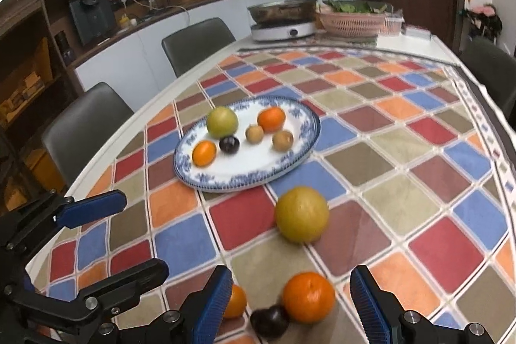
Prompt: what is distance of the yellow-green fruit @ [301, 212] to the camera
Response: about 7.8 in

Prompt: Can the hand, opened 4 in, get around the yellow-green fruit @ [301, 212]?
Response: yes

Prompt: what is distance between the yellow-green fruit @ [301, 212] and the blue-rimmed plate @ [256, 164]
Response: about 5.0 in

